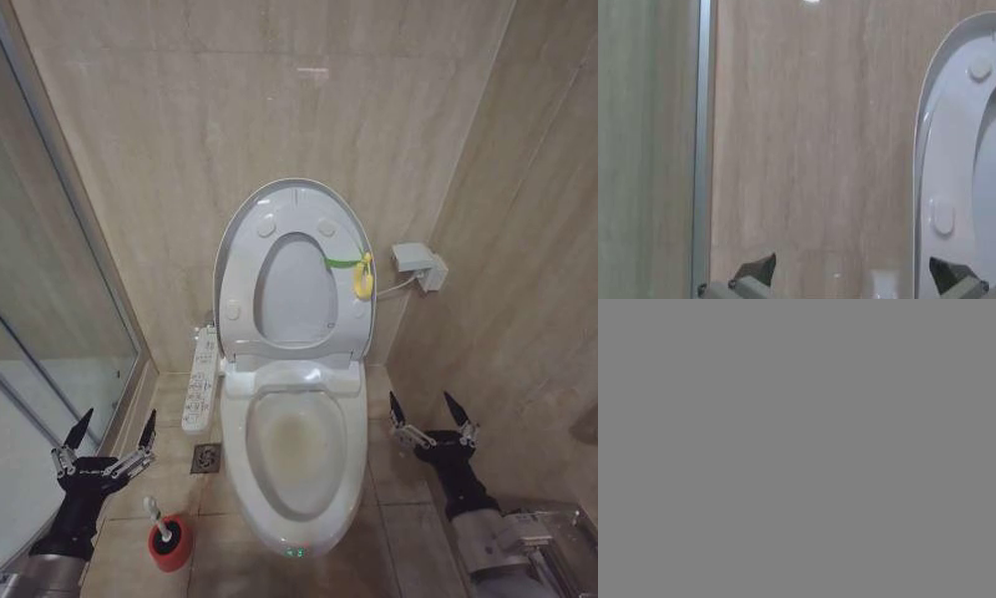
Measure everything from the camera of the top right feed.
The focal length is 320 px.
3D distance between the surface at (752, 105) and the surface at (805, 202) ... 220 mm.
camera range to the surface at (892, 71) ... 802 mm.
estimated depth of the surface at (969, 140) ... 487 mm.
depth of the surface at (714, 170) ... 817 mm.
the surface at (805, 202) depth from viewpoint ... 801 mm.
